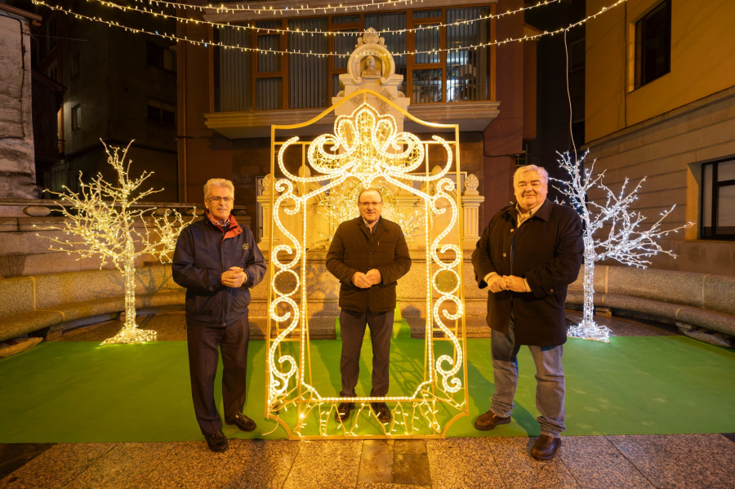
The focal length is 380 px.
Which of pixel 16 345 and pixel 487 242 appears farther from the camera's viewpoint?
pixel 16 345

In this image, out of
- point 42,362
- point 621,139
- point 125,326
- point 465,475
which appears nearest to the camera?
point 465,475

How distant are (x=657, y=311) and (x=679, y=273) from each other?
0.74 metres

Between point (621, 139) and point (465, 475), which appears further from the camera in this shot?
point (621, 139)

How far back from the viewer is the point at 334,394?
3633mm

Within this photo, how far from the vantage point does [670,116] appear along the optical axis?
8.07 meters

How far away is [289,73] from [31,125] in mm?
6511

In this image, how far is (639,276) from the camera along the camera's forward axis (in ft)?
21.2

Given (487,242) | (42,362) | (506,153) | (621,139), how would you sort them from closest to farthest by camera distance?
(487,242), (42,362), (621,139), (506,153)

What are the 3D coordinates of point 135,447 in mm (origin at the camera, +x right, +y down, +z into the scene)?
(-1685, 1480, 2773)

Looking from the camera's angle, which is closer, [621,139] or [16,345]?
[16,345]

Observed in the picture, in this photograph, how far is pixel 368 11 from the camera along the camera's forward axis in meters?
11.2

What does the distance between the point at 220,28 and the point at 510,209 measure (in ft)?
41.2

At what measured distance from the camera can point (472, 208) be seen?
294 inches

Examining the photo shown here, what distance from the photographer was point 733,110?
6.75 m

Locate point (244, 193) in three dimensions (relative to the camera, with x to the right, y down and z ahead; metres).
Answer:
(-4.01, -1.65, 12.45)

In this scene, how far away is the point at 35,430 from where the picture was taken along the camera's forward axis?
119 inches

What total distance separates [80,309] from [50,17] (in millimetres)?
21004

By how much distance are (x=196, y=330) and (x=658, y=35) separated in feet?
37.5

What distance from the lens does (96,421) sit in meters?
3.16

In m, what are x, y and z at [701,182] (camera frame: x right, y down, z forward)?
(6.84, -1.27, 7.82)

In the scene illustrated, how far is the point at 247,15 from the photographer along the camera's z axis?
1152 centimetres

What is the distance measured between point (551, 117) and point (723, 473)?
1682 centimetres
